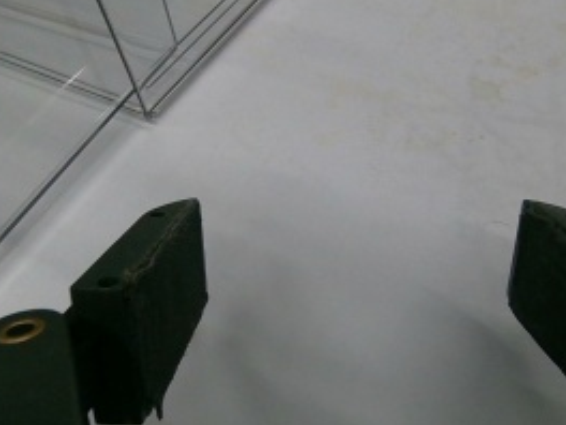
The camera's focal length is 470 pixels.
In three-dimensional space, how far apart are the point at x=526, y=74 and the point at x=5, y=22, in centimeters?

20.1 cm

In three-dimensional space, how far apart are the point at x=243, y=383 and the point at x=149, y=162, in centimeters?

7.4 cm

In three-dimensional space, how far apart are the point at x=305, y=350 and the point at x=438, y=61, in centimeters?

11.5 cm

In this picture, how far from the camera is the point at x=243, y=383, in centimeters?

10.8 cm

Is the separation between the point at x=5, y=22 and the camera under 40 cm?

yes

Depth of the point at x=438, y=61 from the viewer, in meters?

0.164 m

